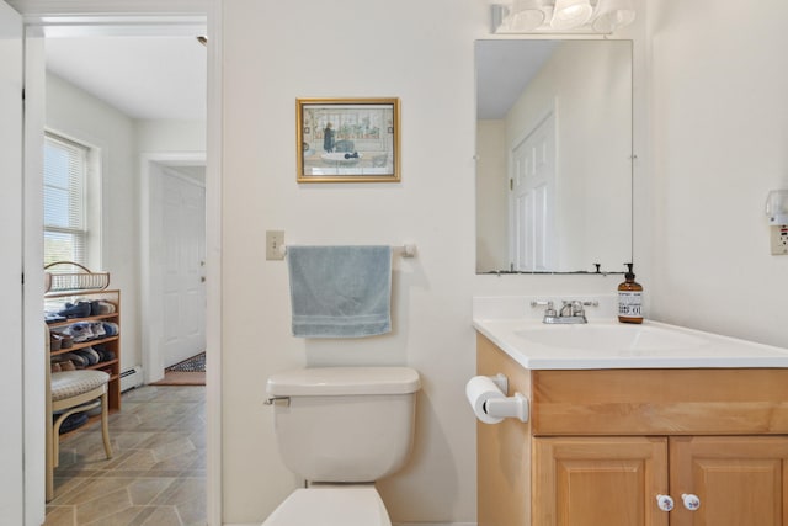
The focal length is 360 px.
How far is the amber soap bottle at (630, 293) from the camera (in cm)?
129.2
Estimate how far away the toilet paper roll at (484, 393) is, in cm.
88.4
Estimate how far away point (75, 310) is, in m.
2.44
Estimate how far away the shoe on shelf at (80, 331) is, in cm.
240.0
